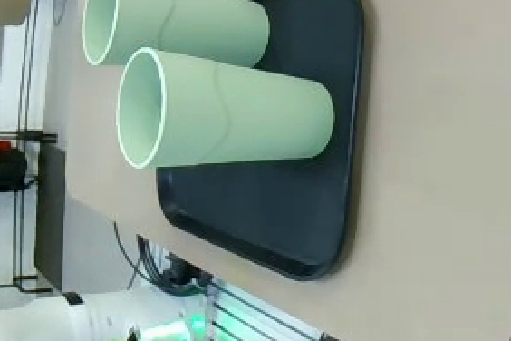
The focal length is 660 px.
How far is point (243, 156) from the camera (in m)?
0.51
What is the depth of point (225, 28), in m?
0.59
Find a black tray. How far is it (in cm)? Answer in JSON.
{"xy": [278, 213], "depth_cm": 59.9}
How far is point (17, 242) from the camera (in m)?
4.20
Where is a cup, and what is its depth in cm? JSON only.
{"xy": [189, 109], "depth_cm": 44.1}
